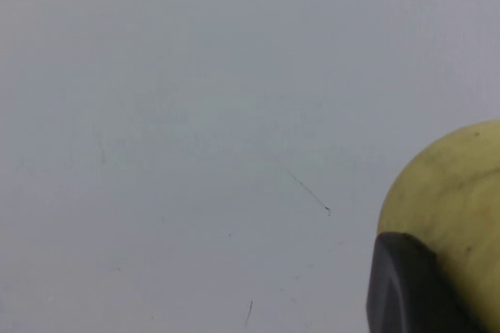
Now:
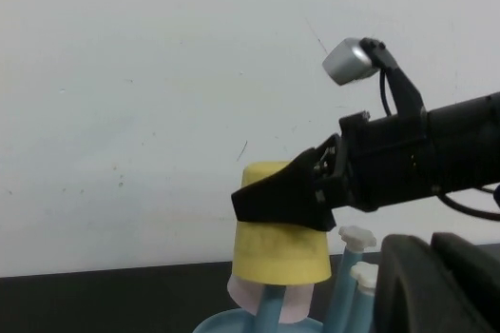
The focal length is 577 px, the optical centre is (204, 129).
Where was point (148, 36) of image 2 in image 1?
[122, 225]
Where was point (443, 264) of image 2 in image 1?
on the gripper
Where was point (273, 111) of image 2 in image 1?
[265, 270]
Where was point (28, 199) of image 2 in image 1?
out of view
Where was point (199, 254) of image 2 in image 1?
out of view
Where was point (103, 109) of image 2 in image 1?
[86, 311]
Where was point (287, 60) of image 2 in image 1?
[268, 215]
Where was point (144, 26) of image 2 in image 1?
[116, 216]
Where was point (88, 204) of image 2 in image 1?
out of view
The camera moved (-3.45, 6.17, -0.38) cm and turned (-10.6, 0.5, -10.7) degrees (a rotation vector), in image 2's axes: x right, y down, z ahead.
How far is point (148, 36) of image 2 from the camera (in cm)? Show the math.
Match in image 1: (122, 225)
Lens distortion: small
Corrected for the turn = (122, 225) rotated by (10.6, -0.5, 10.7) degrees = (111, 101)
Shift in y = 101 - 36 = 65 px
Pixels from centre = 101 - 129 = -28 px
Depth = (focal length * move down - pixels from centre * move ahead) / shift = (577 * 6.17 - (-28) * (-0.38)) / 65 = (3560.09 - 10.64) / 65 = 3549.45 / 65 = 54.6 cm
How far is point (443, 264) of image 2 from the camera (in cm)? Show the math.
Match in image 1: it moves with the camera, so can't triangulate
Estimated depth ~ 9.9 cm
